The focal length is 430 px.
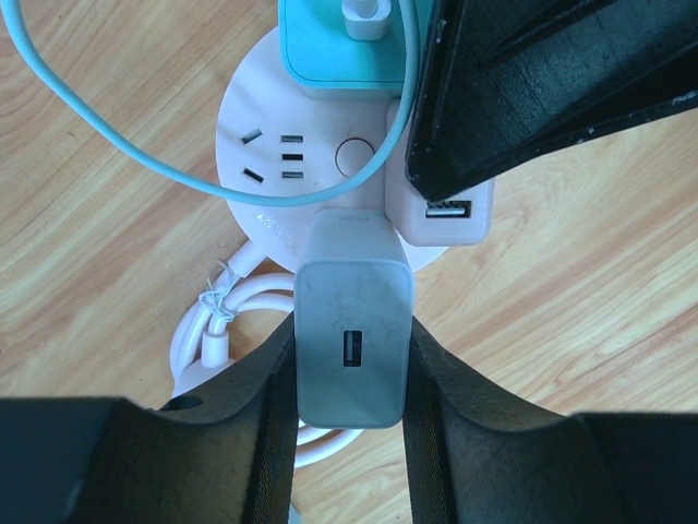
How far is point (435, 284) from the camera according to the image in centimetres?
20.2

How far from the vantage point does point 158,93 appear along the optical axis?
0.168 meters

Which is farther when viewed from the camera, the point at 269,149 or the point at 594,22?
the point at 269,149

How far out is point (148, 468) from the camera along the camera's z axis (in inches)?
1.65

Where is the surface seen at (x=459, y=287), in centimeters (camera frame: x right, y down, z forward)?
(4.9, 1.1, 20.4)

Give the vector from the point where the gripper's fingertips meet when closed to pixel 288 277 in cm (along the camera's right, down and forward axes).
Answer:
(-2.9, -1.5, 3.7)

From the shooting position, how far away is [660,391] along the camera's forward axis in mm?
231

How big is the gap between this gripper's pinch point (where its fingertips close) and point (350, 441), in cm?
10.1

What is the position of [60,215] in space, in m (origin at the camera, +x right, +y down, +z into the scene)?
(-0.129, -0.022, 0.183)

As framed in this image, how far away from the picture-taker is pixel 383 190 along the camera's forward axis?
14.9cm

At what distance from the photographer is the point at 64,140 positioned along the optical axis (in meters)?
0.172

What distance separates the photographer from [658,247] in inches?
7.94

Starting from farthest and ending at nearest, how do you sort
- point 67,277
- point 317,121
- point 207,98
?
point 67,277 → point 207,98 → point 317,121

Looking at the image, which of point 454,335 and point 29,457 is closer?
point 29,457

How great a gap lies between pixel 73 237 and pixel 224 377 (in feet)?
0.466

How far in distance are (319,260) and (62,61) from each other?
0.141 metres

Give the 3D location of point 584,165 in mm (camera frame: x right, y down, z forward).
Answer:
(101, -44, 187)

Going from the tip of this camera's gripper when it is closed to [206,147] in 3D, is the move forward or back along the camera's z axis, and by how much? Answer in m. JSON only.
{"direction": "forward", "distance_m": 0.027}

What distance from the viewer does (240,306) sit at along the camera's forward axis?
18.6 centimetres

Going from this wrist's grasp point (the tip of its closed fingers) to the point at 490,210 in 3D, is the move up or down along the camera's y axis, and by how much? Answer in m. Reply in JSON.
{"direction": "up", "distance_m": 0.036}

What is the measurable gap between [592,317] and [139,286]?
22.1 centimetres

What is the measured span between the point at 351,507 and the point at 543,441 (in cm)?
24.1

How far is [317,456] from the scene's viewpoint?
0.215 meters

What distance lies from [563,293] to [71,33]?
9.36 inches

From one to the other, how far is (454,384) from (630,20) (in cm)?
7.1

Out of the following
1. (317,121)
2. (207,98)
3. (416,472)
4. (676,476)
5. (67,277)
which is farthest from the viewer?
(67,277)

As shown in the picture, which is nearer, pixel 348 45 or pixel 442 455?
pixel 442 455
